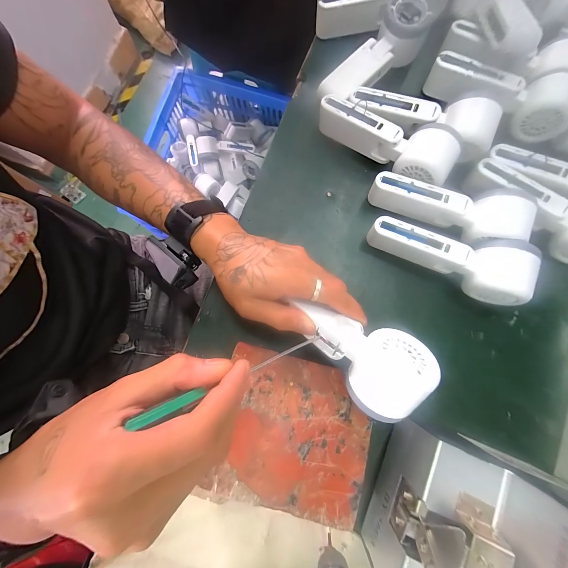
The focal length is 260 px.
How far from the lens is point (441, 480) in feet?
0.63

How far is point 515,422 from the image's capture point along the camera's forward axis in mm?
269

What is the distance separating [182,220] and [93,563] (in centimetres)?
34.1

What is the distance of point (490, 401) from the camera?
27.6 cm

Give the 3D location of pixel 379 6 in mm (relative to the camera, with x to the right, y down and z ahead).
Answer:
(120, -347, 319)

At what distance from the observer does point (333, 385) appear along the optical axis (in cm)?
24.1

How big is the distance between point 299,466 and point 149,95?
1.41 meters

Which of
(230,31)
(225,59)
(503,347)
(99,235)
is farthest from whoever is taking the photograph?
(225,59)

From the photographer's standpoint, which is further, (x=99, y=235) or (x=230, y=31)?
(x=230, y=31)

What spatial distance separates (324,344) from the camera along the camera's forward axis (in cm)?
22.4

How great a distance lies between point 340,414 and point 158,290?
0.32m

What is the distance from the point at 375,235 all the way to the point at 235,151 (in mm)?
595

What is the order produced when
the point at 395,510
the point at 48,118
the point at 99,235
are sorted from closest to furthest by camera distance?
the point at 395,510 < the point at 48,118 < the point at 99,235

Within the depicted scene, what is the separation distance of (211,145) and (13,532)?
77.0cm

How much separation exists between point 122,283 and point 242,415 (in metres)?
0.26

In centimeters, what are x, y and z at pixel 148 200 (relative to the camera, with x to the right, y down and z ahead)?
(-14.4, -8.8, 27.2)

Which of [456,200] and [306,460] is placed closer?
[306,460]

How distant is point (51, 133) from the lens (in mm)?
249

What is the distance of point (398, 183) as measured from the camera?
0.28 metres

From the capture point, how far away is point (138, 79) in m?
1.12

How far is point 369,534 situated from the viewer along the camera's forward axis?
23.1 centimetres

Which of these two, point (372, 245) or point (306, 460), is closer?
point (306, 460)

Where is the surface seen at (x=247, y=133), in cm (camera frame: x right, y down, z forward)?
(-10.4, -42.9, 72.9)
